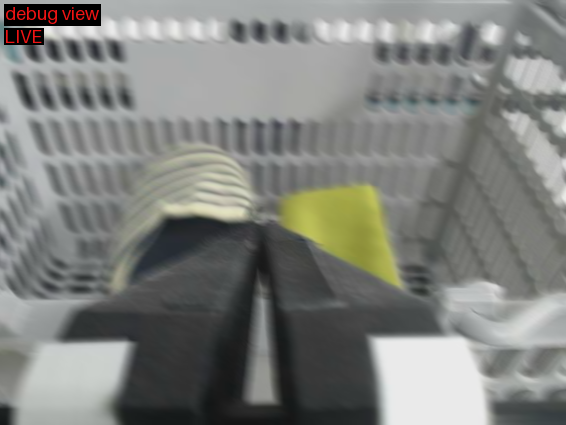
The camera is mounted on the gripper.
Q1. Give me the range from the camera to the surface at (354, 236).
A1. Estimated at 42.2 centimetres.

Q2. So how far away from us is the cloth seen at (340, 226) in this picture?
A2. Roughly 43.1 centimetres.

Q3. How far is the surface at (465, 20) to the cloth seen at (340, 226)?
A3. About 17.3 centimetres.

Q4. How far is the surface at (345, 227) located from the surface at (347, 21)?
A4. My estimate is 15.0 centimetres.

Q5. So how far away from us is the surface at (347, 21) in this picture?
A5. The camera is 39.8 centimetres from the surface at (347, 21).

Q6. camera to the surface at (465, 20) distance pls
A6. 40.1 centimetres, roughly.

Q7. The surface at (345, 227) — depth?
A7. About 42.9 centimetres from the camera.

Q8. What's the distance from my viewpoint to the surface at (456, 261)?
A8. Approximately 50.5 centimetres.

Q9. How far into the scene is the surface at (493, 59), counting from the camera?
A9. Around 42.4 centimetres.

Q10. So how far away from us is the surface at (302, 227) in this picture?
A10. That's 43.4 centimetres.

